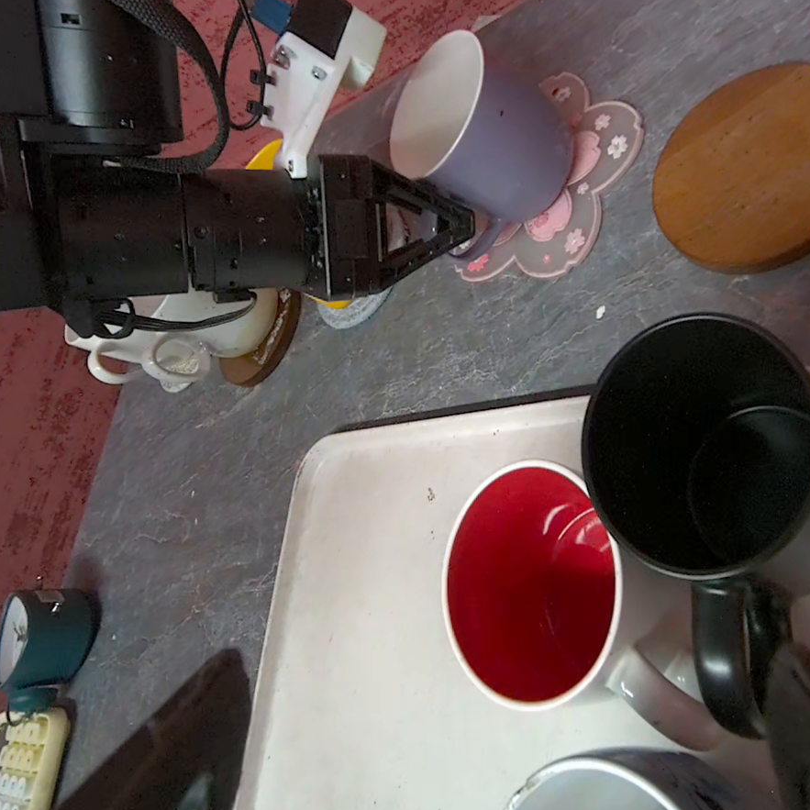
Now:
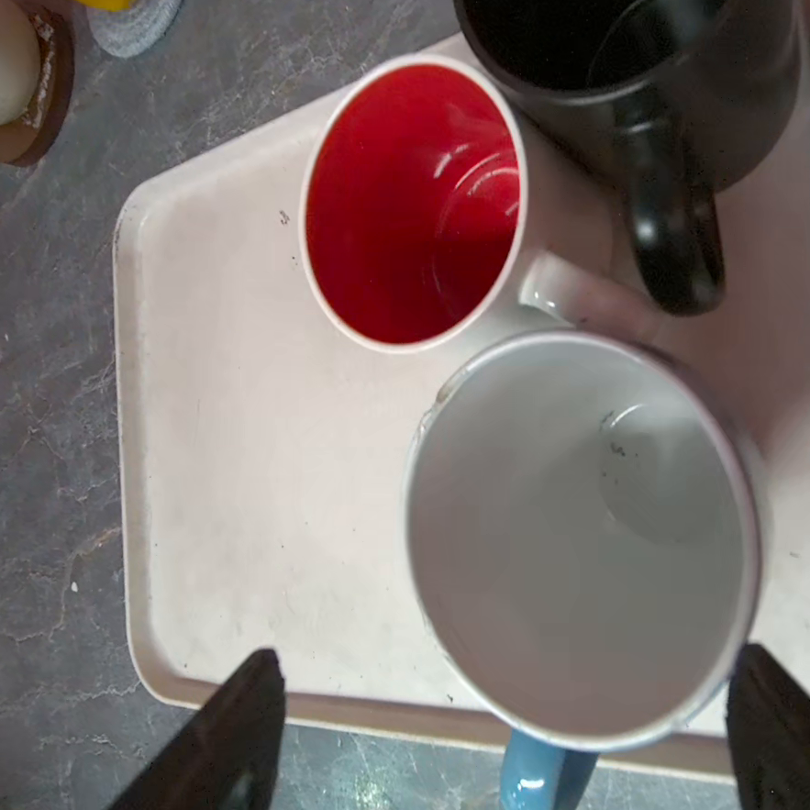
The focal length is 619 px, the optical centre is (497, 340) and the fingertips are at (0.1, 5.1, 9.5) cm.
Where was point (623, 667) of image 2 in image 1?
out of view
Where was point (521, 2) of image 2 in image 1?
[638, 463]
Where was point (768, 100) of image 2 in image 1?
out of view
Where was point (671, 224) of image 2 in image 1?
[732, 668]
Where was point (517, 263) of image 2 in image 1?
[607, 661]
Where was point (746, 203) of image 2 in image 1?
out of view
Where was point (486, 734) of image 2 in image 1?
out of view
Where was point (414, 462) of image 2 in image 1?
out of view
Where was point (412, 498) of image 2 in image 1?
out of view
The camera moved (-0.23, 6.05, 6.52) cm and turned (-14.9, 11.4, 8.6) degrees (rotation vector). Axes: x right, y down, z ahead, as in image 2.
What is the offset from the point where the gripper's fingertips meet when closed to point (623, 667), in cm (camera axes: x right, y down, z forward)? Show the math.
Match in image 1: out of view, so can't triangulate
Estimated depth ≈ 14.7 cm
Right of the camera ≈ 3.0 cm
Down from the camera ≈ 7.2 cm
From the fingertips = (right, down, depth) − fingertips = (3.0, 7.2, 14.7) − (0.1, 5.1, 9.5) = (2.9, 2.1, 5.2) cm
Would closing now pinch that exact spot? no
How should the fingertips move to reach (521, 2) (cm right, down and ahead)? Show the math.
Match in image 1: (638, 463)
Lens distortion: small, but non-square pixels can throw off triangulation
Estimated depth ≈ 18.6 cm
Right of the camera ≈ 0.7 cm
Down from the camera ≈ -9.5 cm
From the fingertips = (right, down, depth) − fingertips = (0.7, -9.5, 18.6) − (0.1, 5.1, 9.5) = (0.6, -14.6, 9.1) cm
Would closing now pinch that exact spot? no
